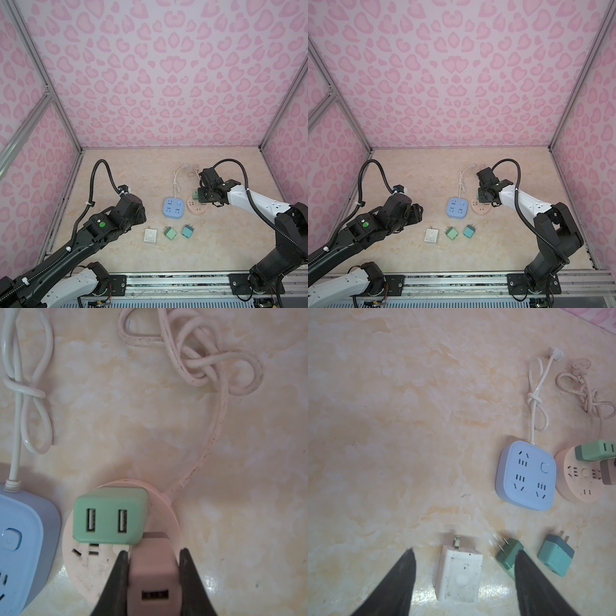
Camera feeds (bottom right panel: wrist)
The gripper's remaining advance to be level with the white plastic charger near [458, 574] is 0.075 metres.
